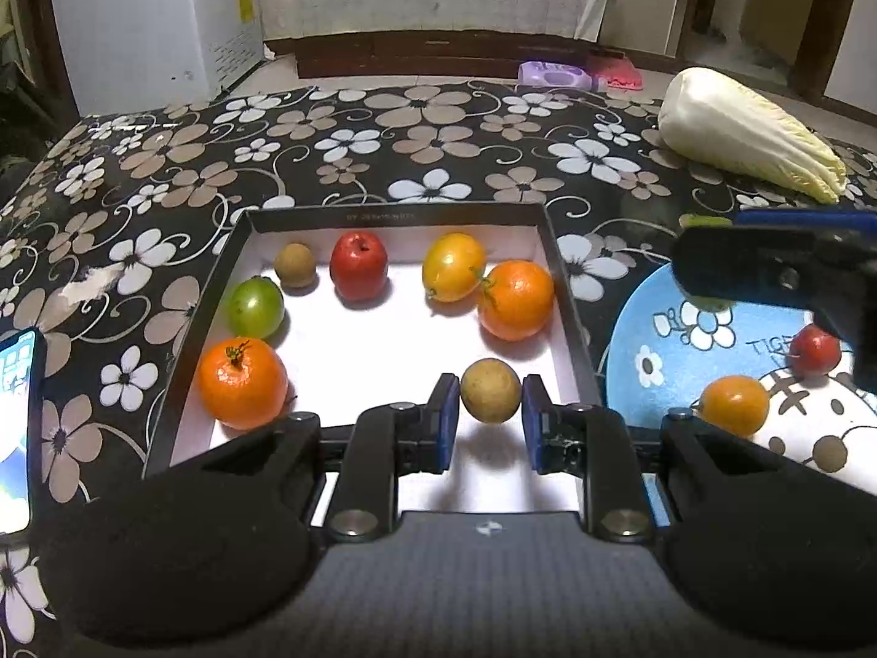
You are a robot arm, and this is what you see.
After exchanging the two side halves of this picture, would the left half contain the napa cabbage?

yes

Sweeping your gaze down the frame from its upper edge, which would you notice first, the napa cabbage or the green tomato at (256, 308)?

the napa cabbage

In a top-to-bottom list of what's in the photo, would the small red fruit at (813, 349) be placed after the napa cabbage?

yes

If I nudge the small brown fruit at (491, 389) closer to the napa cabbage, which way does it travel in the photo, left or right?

right

